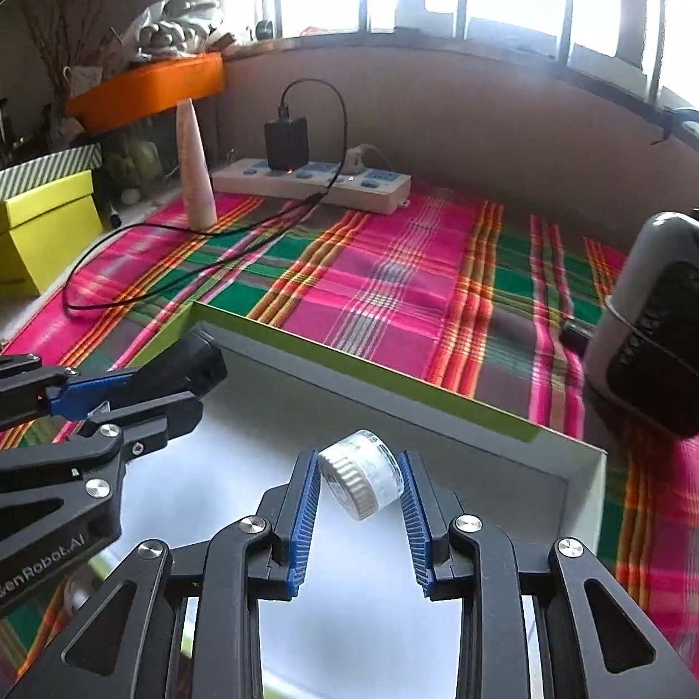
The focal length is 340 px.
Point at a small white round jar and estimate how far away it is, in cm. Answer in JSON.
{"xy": [363, 481], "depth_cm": 10.0}
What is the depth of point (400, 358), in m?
0.206
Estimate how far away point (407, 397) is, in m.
0.163
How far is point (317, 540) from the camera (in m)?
0.140
